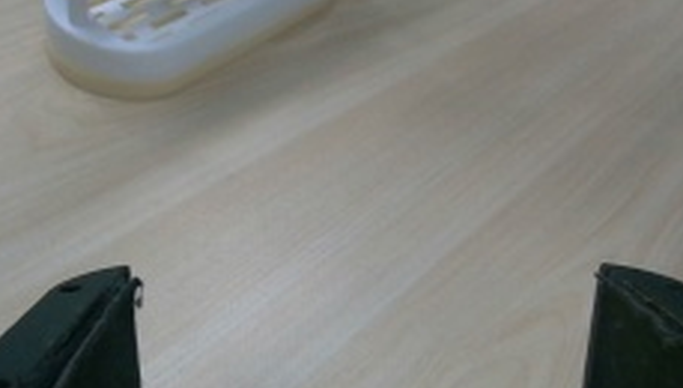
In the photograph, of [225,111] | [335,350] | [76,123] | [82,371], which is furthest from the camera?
[225,111]

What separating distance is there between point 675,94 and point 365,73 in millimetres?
188

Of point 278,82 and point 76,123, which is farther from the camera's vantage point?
point 278,82

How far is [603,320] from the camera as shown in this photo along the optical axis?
91 mm

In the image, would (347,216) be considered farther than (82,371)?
Yes

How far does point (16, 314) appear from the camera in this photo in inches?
7.49

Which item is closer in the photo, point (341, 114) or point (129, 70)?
point (129, 70)

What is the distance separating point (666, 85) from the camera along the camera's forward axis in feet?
1.267

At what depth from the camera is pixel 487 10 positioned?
393 millimetres

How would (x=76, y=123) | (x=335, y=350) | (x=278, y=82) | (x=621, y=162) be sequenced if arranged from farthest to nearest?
(x=621, y=162) → (x=278, y=82) → (x=76, y=123) → (x=335, y=350)

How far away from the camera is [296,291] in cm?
22.3

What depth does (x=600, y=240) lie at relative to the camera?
28.2 centimetres

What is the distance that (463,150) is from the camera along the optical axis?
300 mm

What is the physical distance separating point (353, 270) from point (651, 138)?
198mm

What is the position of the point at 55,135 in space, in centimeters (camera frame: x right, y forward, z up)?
(-10.9, 24.4, 2.2)

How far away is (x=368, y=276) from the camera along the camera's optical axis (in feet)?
0.773

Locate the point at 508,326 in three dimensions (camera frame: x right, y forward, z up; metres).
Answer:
(0.061, 0.237, -0.049)

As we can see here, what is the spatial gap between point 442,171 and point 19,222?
6.69 inches

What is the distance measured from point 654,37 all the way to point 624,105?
0.091 m

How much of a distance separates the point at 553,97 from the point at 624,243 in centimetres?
9.6

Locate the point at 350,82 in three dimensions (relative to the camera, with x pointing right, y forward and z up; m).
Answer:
(0.004, 0.314, 0.052)

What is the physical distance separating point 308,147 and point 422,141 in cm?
5.4

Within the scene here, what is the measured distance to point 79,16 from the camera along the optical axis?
9.81 inches
